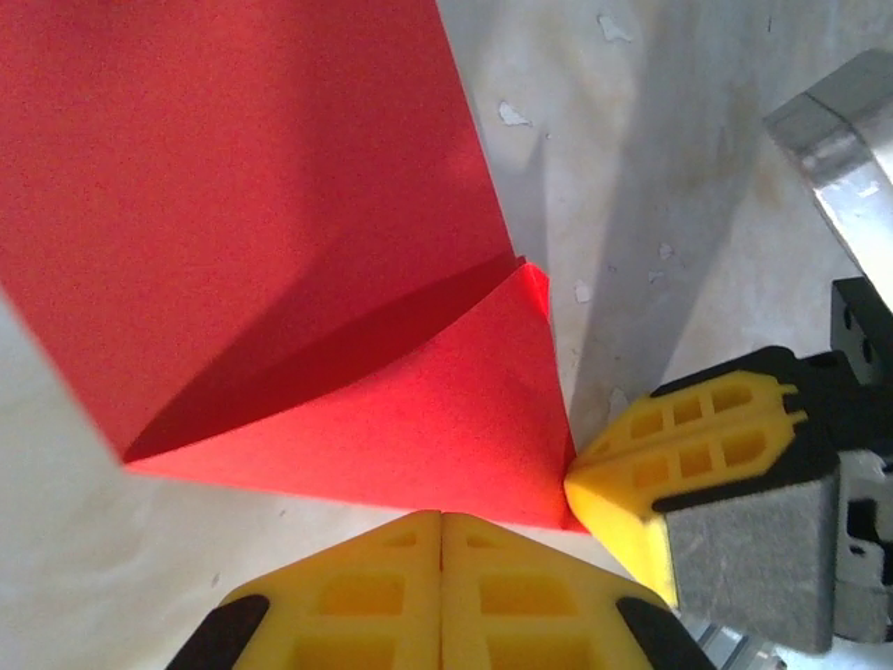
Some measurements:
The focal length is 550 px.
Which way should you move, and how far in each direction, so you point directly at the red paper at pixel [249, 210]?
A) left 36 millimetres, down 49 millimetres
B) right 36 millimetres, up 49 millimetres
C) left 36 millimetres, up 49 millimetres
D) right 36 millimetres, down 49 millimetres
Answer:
C
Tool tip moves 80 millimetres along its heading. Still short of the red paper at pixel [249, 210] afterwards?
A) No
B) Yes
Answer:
A
